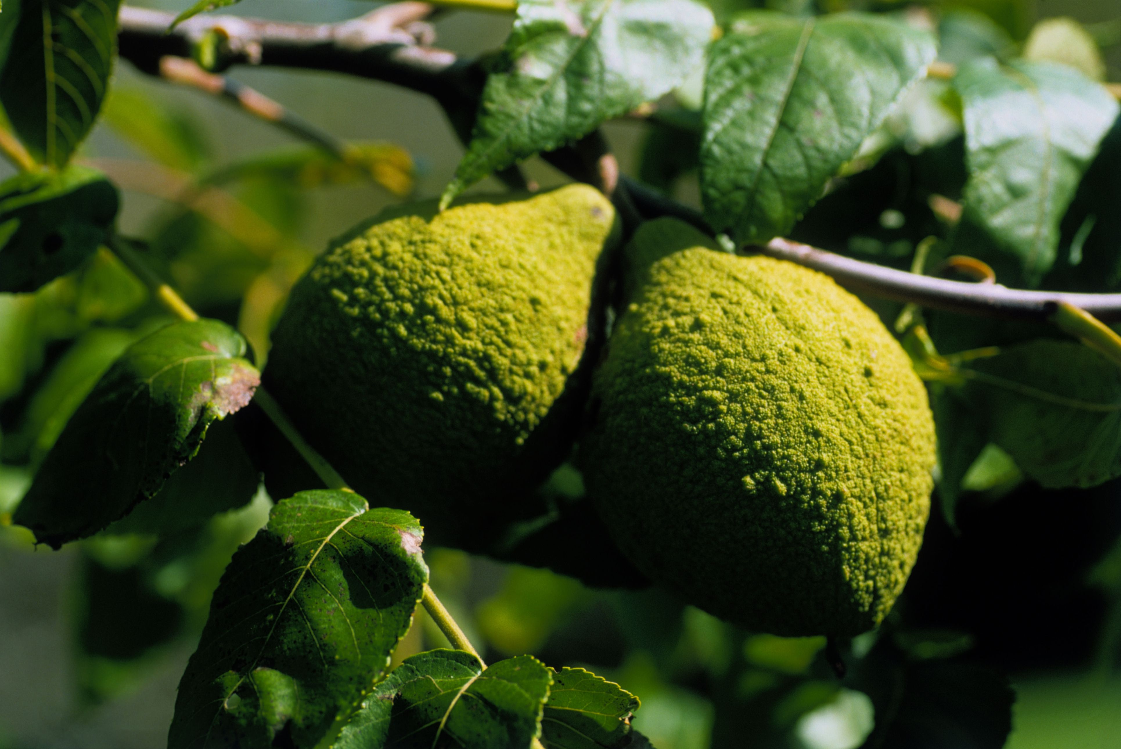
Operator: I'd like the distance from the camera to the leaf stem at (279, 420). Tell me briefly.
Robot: 143 mm.
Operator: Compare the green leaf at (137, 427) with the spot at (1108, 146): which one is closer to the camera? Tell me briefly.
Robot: The nearer one is the green leaf at (137, 427).
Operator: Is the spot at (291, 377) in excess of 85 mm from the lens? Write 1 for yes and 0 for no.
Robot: 1
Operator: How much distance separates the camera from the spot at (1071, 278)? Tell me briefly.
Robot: That's 163 mm.
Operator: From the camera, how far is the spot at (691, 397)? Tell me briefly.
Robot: The camera is 133 mm from the spot at (691, 397).
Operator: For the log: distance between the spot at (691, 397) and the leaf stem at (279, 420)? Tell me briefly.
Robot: Somewhere around 56 mm.
